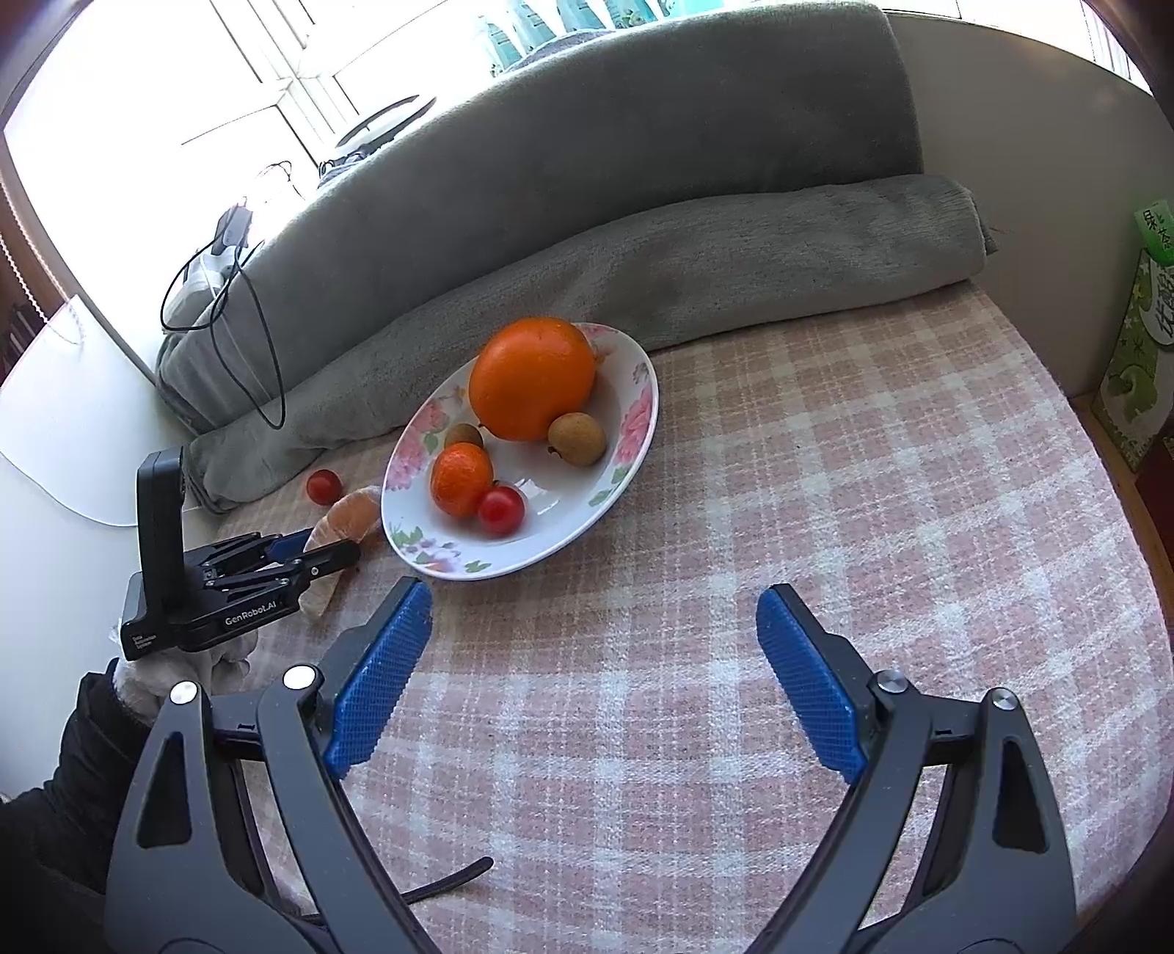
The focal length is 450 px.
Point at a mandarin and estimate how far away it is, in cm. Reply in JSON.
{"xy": [532, 376], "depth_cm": 22.8}
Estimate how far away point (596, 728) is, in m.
0.161
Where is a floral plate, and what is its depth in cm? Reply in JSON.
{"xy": [633, 409], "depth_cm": 22.8}
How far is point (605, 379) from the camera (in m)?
0.257
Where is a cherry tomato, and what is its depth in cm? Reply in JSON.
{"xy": [503, 508], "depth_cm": 22.8}
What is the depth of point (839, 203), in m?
0.212
